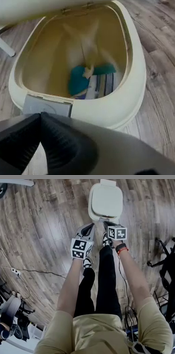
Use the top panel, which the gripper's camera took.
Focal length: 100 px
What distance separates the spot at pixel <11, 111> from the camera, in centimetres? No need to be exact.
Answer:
62 centimetres
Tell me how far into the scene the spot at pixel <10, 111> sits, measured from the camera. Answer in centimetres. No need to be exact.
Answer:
62 centimetres
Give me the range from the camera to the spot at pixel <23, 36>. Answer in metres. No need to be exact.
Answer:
1.07 metres
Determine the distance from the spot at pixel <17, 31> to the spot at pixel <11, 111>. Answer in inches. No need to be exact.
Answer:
53 inches
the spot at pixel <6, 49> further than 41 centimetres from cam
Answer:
yes
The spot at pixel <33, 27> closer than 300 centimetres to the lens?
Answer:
yes
